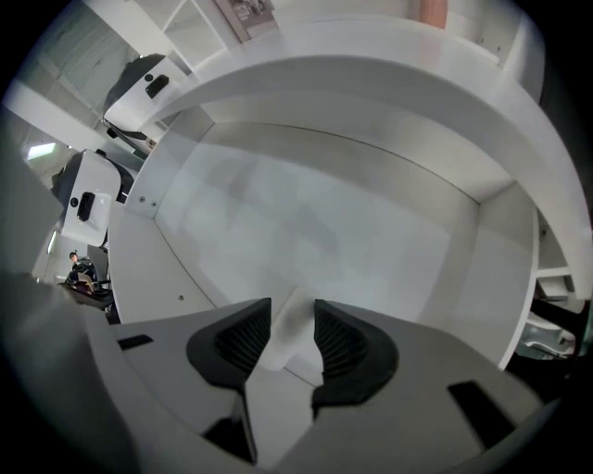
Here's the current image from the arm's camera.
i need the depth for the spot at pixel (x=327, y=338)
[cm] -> 7.9
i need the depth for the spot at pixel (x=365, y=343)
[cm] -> 4.8
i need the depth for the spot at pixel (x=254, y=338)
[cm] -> 7.5
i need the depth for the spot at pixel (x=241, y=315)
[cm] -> 7.1
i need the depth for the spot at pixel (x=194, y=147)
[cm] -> 24.1
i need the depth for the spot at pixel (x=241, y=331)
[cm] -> 6.3
